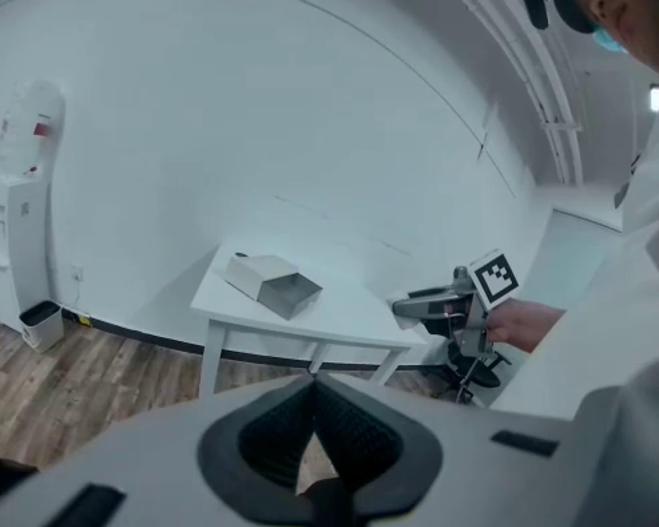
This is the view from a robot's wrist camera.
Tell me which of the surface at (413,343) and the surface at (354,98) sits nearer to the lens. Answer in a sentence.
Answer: Between the surface at (354,98) and the surface at (413,343), the nearer to the camera turns out to be the surface at (413,343).
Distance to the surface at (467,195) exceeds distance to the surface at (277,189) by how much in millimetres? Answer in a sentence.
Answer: From the viewpoint, the surface at (467,195) is farther than the surface at (277,189) by approximately 432 mm.
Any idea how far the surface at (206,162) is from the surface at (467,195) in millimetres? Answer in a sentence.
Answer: The segment joining the surface at (206,162) and the surface at (467,195) has a length of 1666 mm.
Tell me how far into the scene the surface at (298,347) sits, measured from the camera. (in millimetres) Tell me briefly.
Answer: The surface at (298,347) is at a depth of 1269 mm.
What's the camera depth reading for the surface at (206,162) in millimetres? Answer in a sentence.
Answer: Looking through the camera, the surface at (206,162) is about 753 mm away.
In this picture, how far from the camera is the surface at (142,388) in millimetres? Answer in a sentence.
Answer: The surface at (142,388) appears at a camera distance of 622 mm.
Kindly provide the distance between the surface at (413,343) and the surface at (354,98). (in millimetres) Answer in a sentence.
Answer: The surface at (413,343) and the surface at (354,98) sit about 1174 mm from each other.
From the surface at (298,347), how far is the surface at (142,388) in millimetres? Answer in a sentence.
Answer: A string stretched from the surface at (298,347) to the surface at (142,388) would measure 944 mm.
